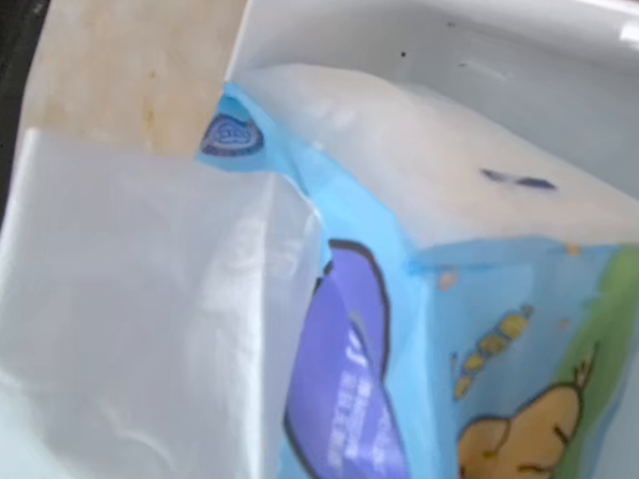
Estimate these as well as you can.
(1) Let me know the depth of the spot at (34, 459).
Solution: About 0.090 meters
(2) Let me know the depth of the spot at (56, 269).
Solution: About 0.092 meters
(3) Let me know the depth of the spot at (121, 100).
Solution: About 0.310 meters
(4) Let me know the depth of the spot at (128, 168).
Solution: About 0.095 meters
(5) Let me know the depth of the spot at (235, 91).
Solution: About 0.133 meters
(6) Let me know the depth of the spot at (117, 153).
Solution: About 0.096 meters
